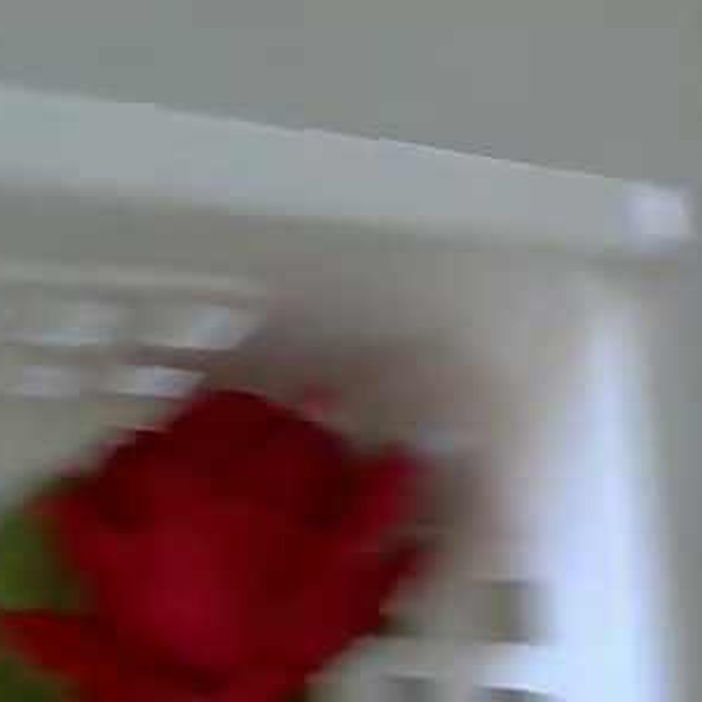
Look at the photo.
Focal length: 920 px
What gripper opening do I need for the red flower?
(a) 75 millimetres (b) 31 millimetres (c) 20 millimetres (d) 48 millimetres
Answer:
a
